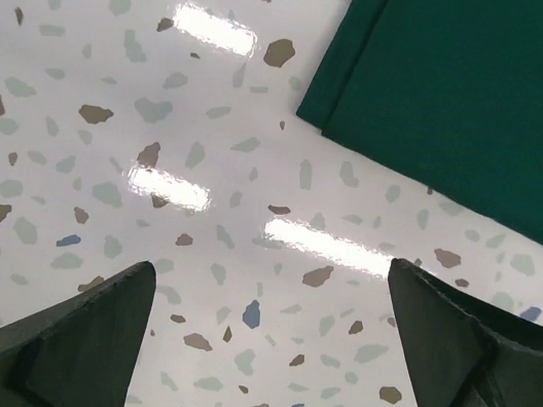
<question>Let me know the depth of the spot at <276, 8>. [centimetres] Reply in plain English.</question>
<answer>The distance from the camera to the spot at <276, 8> is 22.8 cm.</answer>
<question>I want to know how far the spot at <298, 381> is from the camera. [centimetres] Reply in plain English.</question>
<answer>Along the camera's viewing axis, the spot at <298, 381> is 29.3 cm out.</answer>
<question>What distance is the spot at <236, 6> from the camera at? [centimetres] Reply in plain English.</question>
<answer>The spot at <236, 6> appears at a camera distance of 22.8 cm.</answer>
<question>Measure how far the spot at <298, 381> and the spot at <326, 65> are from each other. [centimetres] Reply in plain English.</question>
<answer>distance from the spot at <298, 381> to the spot at <326, 65> is roughly 22.0 cm</answer>
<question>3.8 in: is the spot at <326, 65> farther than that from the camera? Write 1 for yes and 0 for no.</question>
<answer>1</answer>
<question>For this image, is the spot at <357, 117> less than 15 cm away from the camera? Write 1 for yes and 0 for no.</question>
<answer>0</answer>
